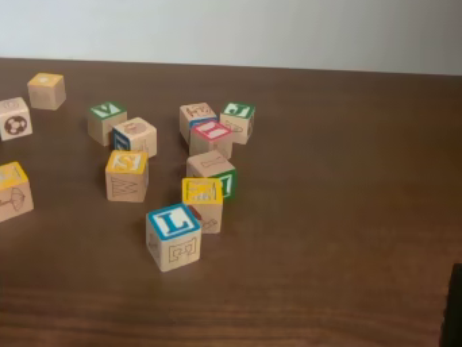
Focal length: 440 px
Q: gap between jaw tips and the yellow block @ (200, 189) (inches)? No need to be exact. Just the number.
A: 10
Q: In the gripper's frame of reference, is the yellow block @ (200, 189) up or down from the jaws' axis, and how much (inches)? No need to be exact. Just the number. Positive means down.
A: 5
